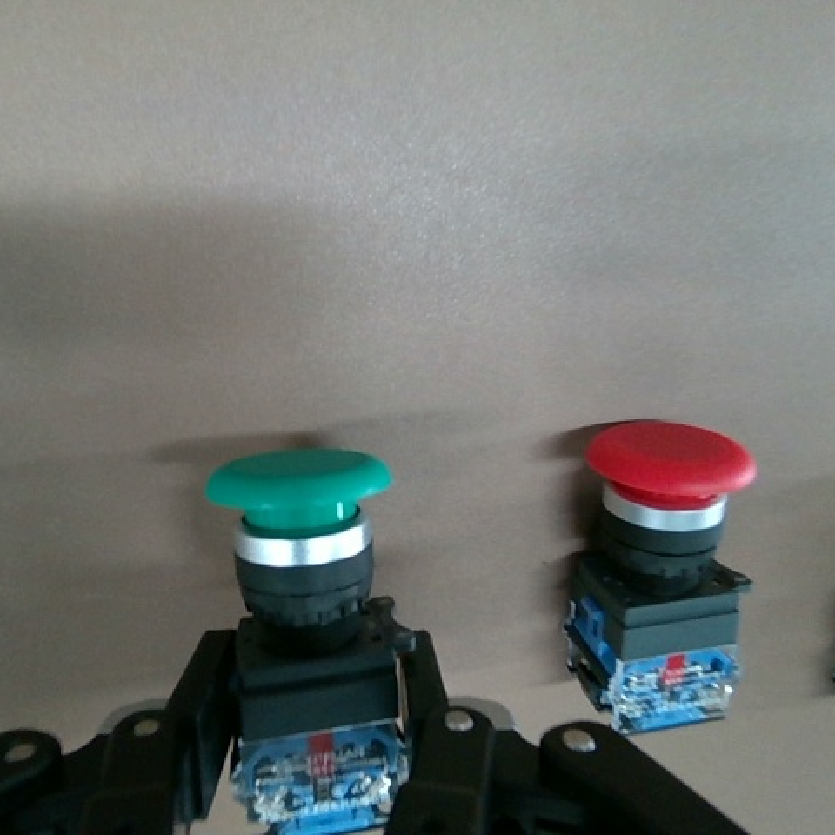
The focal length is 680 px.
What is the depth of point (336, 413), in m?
0.17
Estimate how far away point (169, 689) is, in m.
0.18
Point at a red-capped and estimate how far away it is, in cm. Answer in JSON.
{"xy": [663, 465], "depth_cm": 15.8}
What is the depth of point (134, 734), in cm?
11.4
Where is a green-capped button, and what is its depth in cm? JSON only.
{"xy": [289, 491], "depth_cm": 13.0}
